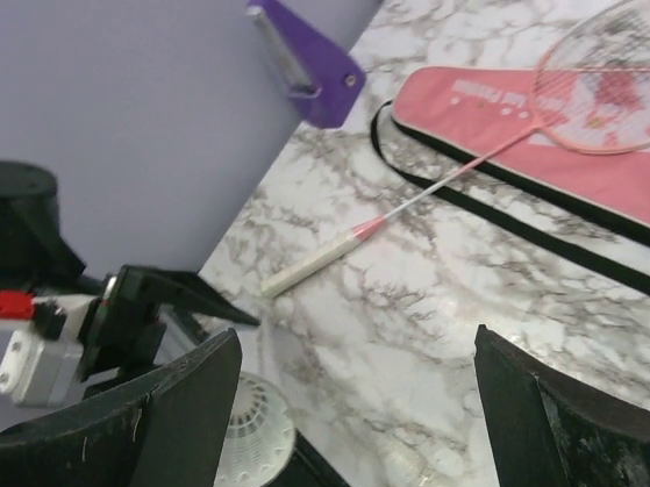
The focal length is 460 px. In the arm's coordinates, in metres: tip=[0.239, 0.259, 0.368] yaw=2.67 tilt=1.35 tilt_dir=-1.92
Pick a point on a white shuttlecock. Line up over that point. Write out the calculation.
White shuttlecock: at (259, 436)
Spot straight below the gripper: (547, 444)
Offset right in the picture ≈ -0.092 m
Offset up in the picture ≈ -0.017 m
Picture right, in the arm's axes = (cos(yaw), sin(yaw)) = (cos(2.67), sin(2.67)) = (-0.891, 0.454)
Picture up, in the arm's axes = (-sin(yaw), cos(yaw)) = (-0.454, -0.891)
Move = offset right × picture right + offset up × picture up = -0.092 × (-0.891, 0.454) + (-0.017) × (-0.454, -0.891) = (0.090, -0.027) m
New position = tip + move = (0.239, 0.259) + (0.090, -0.027) = (0.329, 0.232) m
Distance to move = √(0.090² + (-0.027)²) = 0.094 m
Lined up to begin with (within 0.02 m)? 0.094 ≥ 0.02, so no
